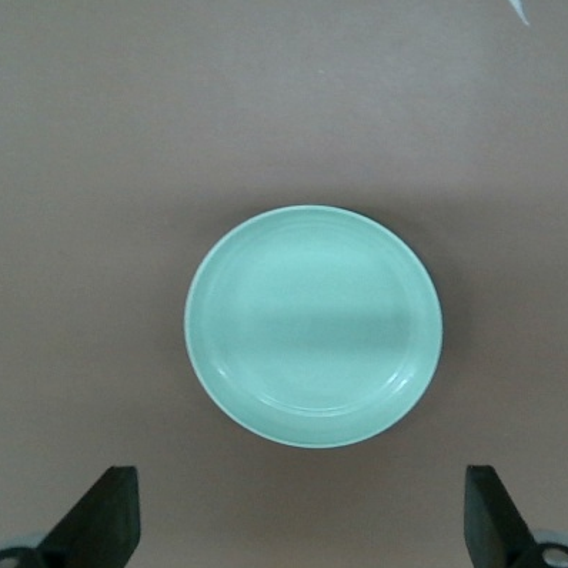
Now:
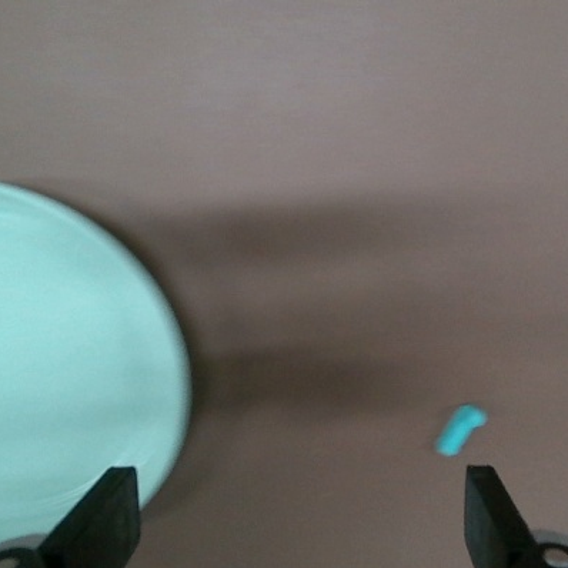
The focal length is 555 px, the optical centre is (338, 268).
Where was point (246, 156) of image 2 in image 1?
[494, 203]
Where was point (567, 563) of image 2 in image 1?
on the gripper
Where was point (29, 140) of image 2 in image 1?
[363, 181]
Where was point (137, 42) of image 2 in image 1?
[439, 127]
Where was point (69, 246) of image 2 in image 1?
[379, 249]
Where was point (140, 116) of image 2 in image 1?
[433, 172]
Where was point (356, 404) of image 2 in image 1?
[538, 374]
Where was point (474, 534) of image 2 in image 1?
on the gripper
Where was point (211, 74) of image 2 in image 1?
[482, 150]
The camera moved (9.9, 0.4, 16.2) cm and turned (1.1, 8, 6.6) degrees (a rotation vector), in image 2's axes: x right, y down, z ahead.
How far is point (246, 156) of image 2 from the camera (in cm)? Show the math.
In image 1: (494, 203)
Lens distortion: small
Corrected for the turn = (494, 203) rotated by (-1.1, -8, -6.6) degrees = (405, 203)
Parallax in x = 405 − 246 = 159 px
Pixels from centre = 405 − 338 = 67 px
Depth = (focal length × move right − pixels from centre × move ahead) / parallax = (555 × 9.9 − 67 × 16.2) / 159 = (5494.5 − 1085.4) / 159 = 4409.1 / 159 = 27.7 cm
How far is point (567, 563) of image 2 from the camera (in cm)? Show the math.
In image 1: it moves with the camera, so can't triangulate
Depth by eye ≈ 10.1 cm
